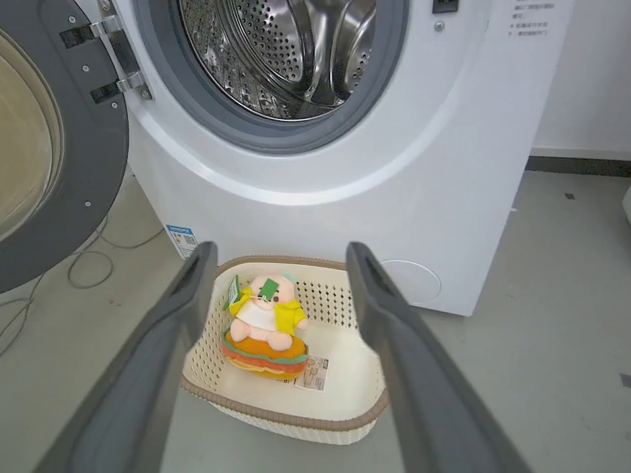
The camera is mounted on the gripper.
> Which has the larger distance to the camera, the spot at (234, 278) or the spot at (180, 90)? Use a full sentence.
Of the spot at (234, 278) and the spot at (180, 90), the more remote from the camera is the spot at (234, 278).
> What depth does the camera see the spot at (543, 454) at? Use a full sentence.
The camera sees the spot at (543, 454) at a depth of 43.8 centimetres.
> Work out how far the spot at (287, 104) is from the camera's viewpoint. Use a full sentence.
The camera is separated from the spot at (287, 104) by 77.7 centimetres.
